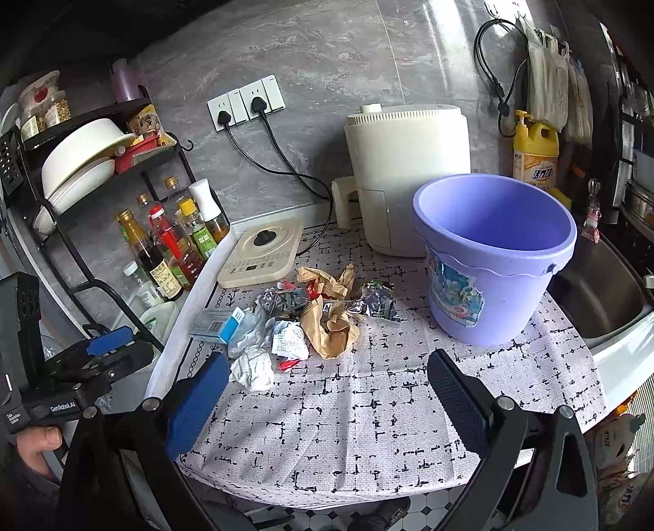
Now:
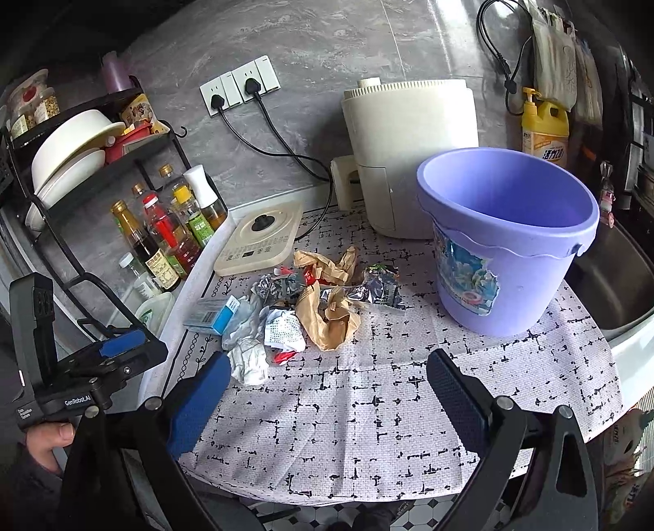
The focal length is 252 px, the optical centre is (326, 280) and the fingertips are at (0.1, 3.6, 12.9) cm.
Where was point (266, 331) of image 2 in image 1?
[274, 340]
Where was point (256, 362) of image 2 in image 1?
[263, 369]
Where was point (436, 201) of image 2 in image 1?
[429, 227]
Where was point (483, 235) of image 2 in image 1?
[468, 258]
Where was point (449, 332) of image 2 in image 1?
[440, 342]
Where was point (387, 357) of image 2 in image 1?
[383, 365]
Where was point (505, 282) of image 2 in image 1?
[488, 297]
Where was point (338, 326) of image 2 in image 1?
[339, 337]
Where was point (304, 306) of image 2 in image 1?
[308, 319]
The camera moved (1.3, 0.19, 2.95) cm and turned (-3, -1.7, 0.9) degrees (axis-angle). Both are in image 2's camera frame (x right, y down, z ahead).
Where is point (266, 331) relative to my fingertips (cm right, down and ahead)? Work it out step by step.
Same point in image 1: (274, 340)
Lens distortion: small
Without the rotation = (274, 340) rotated by (3, 1.7, -0.9) degrees = (283, 327)
Shift in x = 283 - 266 = 17 px
Pixels from centre = 283 - 326 = -43 px
Depth = (focal length * move right - pixels from centre * move ahead) / shift = (252 * 1.3 - (-43) * 2.95) / 17 = (327.6 - (-126.85)) / 17 = 454.45 / 17 = 26.7 cm
Right of the camera ≈ -6.6 cm
Down from the camera ≈ 5.6 cm
Offset = (right, down, depth) - fingertips = (-6.6, 5.6, 26.7) - (0.1, 3.6, 12.9) = (-6.7, 2.0, 13.8) cm
Between the fingers? no
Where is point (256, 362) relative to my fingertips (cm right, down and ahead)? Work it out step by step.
Same point in image 1: (263, 369)
Lens distortion: small
Without the rotation = (263, 369) rotated by (3, 1.7, -0.9) degrees = (273, 355)
Shift in x = 273 - 256 = 17 px
Pixels from centre = 273 - 326 = -53 px
Depth = (focal length * move right - pixels from centre * move ahead) / shift = (252 * 1.3 - (-53) * 2.95) / 17 = (327.6 - (-156.35)) / 17 = 483.95 / 17 = 28.5 cm
Right of the camera ≈ -8.5 cm
Down from the camera ≈ 9.9 cm
Offset = (right, down, depth) - fingertips = (-8.5, 9.9, 28.5) - (0.1, 3.6, 12.9) = (-8.6, 6.3, 15.6) cm
Between the fingers? no
